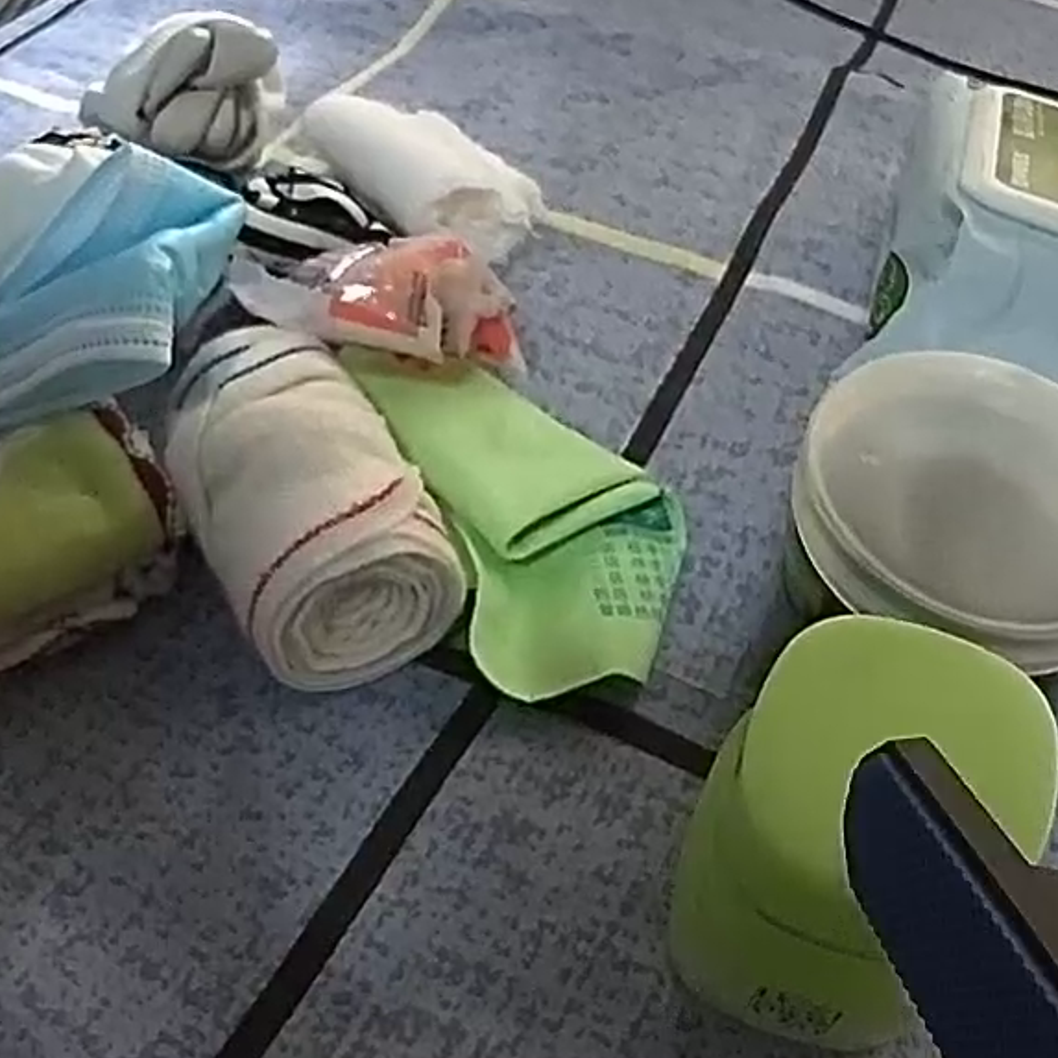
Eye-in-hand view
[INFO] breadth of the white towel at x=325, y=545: 43 millimeters
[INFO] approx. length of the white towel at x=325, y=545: 79 millimeters
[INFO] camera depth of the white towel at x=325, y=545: 202 millimeters
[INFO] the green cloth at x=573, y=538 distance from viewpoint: 243 millimeters
